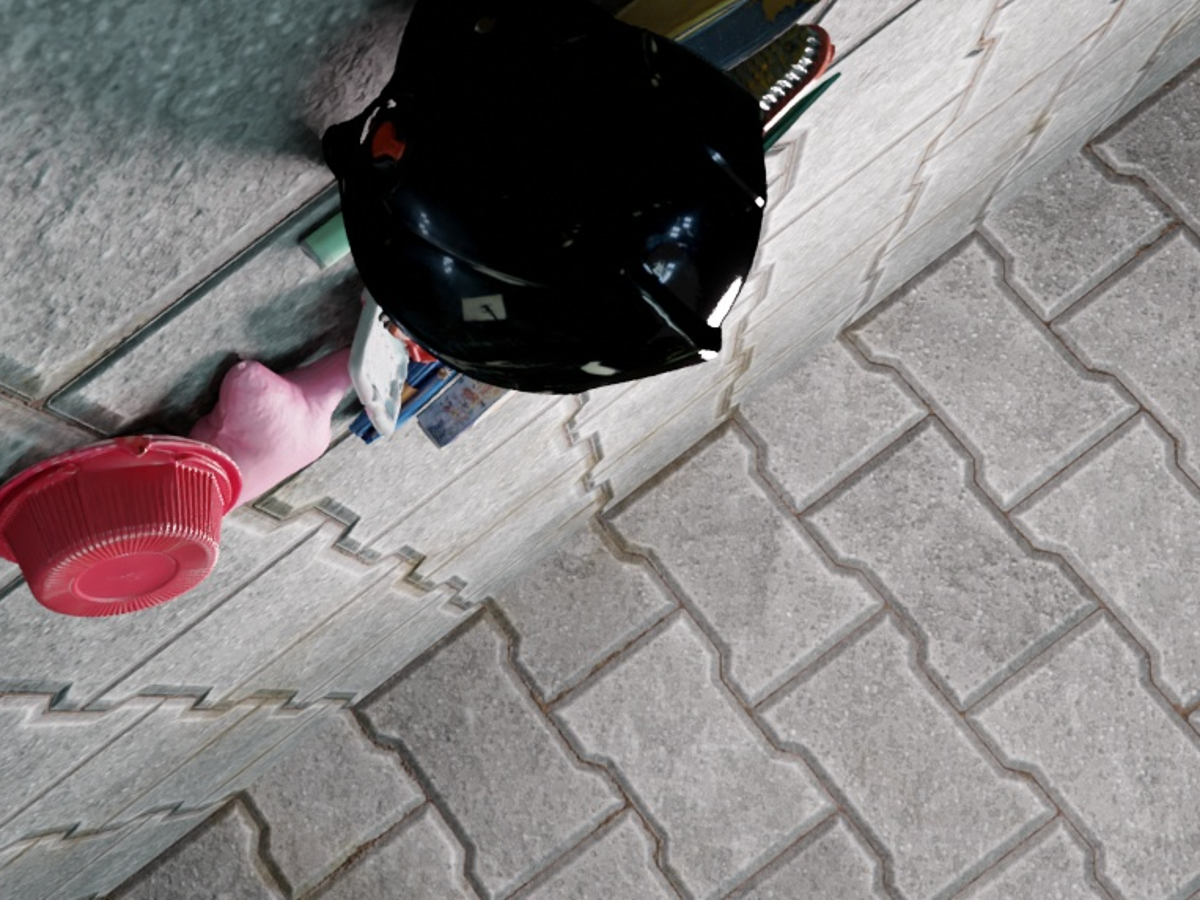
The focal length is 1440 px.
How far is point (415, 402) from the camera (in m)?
1.357
